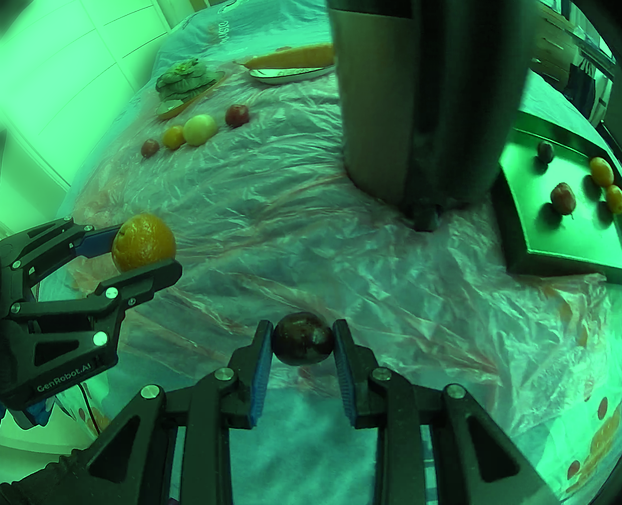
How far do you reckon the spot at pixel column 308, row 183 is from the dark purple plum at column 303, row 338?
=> About 155 millimeters.
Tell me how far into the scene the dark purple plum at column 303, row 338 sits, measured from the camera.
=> Maybe 104 millimeters.
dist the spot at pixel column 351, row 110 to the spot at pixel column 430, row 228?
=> It's about 106 millimeters.
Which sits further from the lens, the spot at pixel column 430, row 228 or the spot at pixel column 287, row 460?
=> The spot at pixel column 430, row 228 is further.
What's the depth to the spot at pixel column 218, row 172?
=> It's about 255 millimeters away.
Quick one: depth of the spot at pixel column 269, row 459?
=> The spot at pixel column 269, row 459 sits about 127 millimeters away.
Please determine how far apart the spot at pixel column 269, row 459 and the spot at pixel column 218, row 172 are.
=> They're about 277 millimeters apart.
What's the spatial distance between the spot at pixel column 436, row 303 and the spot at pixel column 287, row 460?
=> My estimate is 148 millimeters.
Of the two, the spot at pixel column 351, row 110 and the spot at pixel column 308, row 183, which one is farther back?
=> I think the spot at pixel column 308, row 183.
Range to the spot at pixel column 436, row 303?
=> I'd say 145 millimeters.
